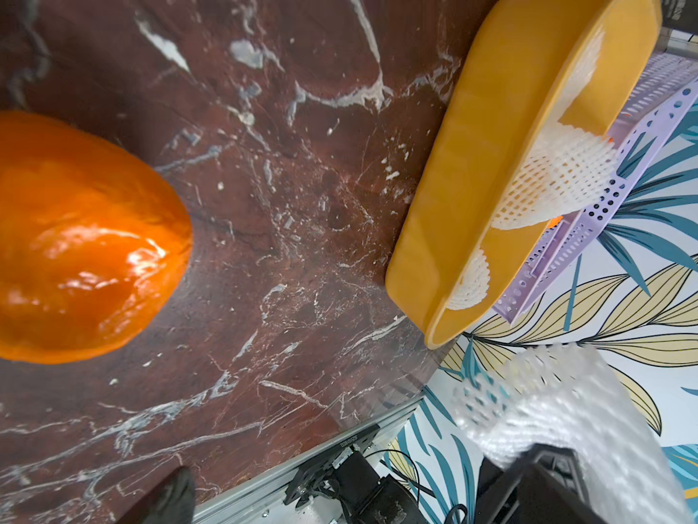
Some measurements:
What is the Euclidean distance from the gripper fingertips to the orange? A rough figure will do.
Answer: About 98 mm straight-line.
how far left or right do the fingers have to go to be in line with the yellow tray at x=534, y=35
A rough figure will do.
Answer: 91 mm to the right, approximately.
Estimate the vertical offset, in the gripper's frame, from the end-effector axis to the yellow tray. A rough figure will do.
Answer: 122 mm up in the wrist view.
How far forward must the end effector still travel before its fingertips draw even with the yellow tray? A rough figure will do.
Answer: Estimated 141 mm.
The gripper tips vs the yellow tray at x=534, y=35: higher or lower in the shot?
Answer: The gripper tips are lower in the shot.
